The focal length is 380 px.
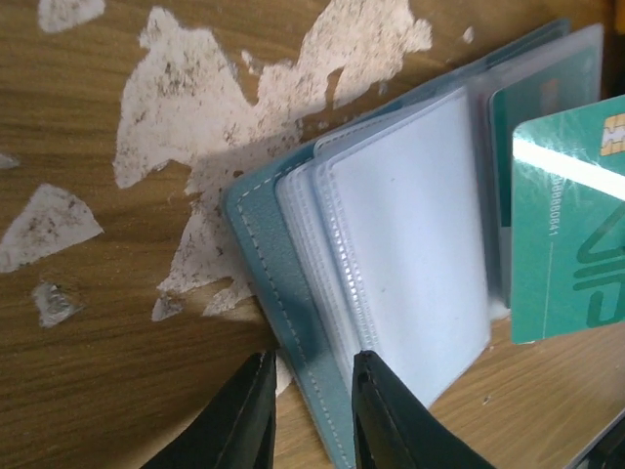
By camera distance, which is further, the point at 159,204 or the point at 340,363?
the point at 340,363

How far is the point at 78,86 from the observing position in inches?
2.60

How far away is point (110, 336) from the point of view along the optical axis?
78 millimetres

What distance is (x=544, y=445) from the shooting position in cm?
24.8

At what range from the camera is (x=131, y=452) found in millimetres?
85

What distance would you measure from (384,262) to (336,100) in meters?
0.043

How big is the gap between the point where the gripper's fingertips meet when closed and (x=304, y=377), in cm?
0.9

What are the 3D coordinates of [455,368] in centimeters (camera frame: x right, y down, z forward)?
(5.1, 4.6, 13.5)

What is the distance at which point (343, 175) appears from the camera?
0.285 feet

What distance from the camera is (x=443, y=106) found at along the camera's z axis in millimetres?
101

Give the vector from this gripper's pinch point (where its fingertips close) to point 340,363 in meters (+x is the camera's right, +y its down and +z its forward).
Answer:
(0.007, 0.000, 0.010)

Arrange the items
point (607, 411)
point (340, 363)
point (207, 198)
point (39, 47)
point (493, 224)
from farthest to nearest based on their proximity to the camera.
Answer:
point (607, 411) → point (493, 224) → point (340, 363) → point (207, 198) → point (39, 47)

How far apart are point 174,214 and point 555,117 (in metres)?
0.101

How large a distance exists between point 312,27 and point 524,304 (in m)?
0.114

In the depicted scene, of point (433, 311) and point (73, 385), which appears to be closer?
point (73, 385)

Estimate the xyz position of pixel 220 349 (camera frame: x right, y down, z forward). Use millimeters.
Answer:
(-22, 27, 93)

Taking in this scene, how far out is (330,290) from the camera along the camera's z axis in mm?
95

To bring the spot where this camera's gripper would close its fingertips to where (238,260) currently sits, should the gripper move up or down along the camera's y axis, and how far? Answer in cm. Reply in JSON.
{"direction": "up", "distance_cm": 2.9}

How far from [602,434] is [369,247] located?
1.219ft

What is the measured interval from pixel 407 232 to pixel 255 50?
0.190 ft

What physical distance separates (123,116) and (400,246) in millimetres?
71

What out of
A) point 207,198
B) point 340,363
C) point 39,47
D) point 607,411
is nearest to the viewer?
point 39,47

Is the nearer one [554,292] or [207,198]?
[207,198]

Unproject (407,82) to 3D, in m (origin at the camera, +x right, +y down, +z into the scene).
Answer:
(0.028, -0.045, 0.110)

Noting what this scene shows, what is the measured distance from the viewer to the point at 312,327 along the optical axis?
0.322 feet

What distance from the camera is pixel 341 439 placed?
4.59 inches

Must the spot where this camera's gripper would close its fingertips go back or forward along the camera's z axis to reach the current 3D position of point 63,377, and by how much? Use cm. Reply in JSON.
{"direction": "back", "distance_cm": 2.1}
